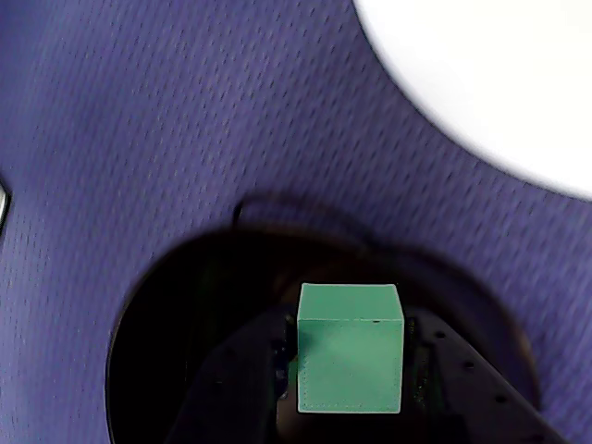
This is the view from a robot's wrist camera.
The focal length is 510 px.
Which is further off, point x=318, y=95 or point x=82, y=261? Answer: point x=82, y=261
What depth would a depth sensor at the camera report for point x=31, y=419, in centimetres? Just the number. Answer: 33.3
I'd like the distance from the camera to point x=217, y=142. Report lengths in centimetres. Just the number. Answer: 27.1
